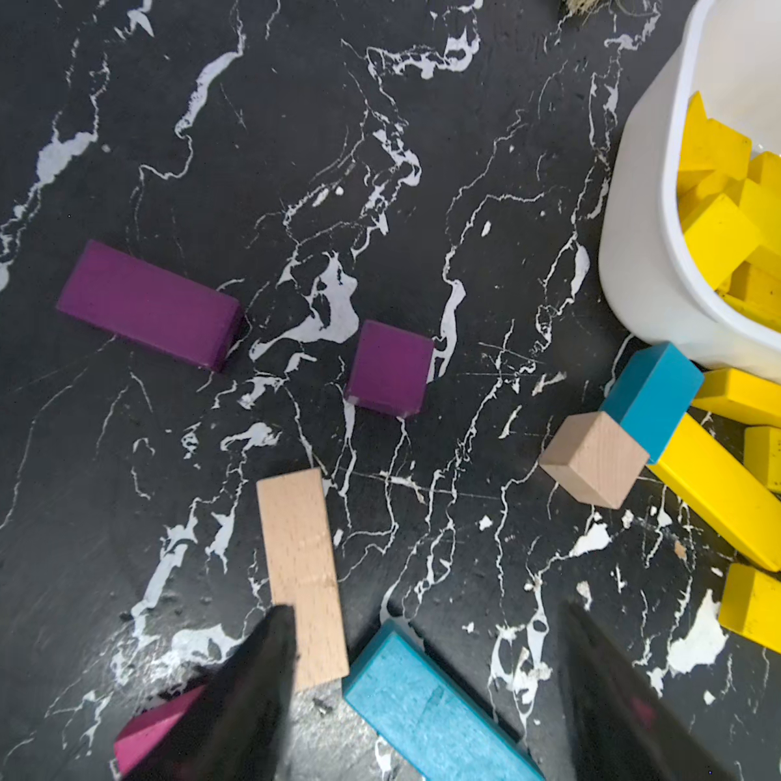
### Which way along the image's horizontal axis does the bare wooden plank at column 301, row 567 need to go to meet the blue block at column 425, row 711? Reply with left or right.
right

### with the blue block at column 425, row 711 as reference, is the bare wooden plank at column 301, row 567 up or down in the image
up

